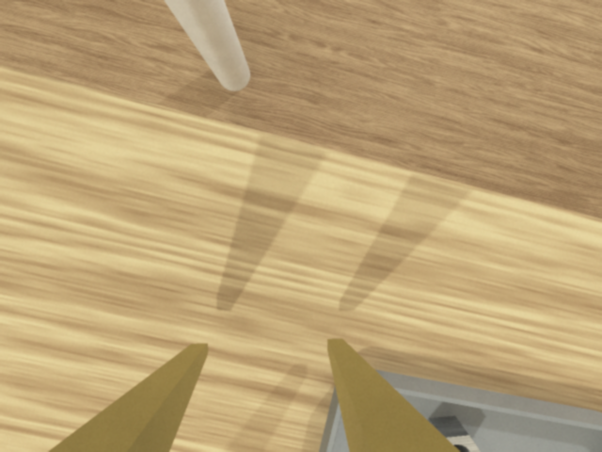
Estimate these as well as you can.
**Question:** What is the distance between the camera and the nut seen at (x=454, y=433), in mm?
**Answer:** 153 millimeters.

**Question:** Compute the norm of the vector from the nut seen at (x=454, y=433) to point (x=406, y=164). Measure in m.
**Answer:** 0.812 meters.

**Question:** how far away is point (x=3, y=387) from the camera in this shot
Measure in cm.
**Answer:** 15.9 centimeters.

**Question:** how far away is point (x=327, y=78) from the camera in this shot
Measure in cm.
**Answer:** 84.1 centimeters.

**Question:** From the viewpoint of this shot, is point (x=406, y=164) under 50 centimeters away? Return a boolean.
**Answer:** False

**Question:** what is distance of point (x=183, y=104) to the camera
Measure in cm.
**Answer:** 83.9 centimeters.

